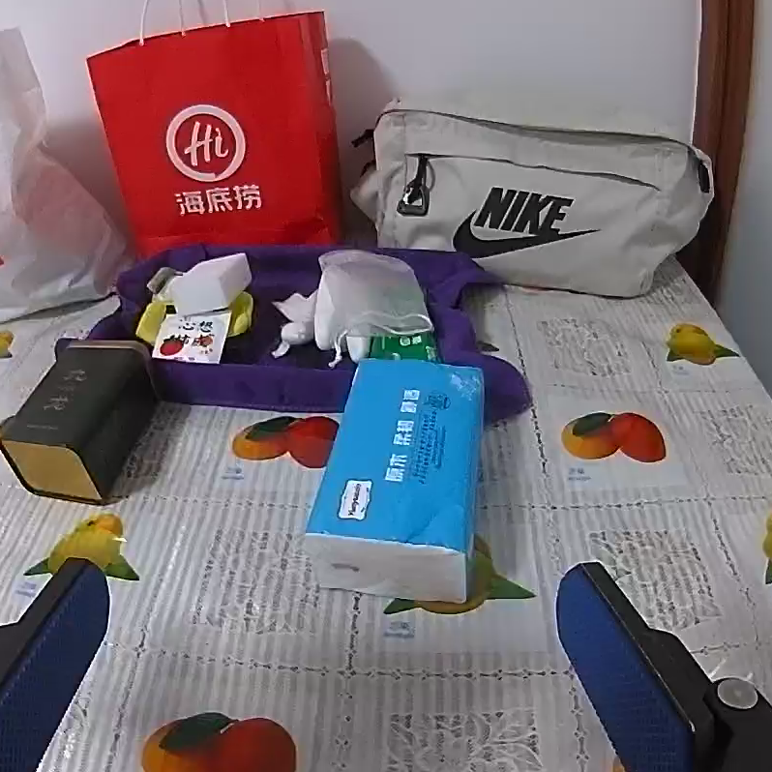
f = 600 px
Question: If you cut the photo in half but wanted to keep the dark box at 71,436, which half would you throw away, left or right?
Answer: Right

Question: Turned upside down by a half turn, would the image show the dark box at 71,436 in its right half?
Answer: Yes

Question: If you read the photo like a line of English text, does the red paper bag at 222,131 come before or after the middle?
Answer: Before

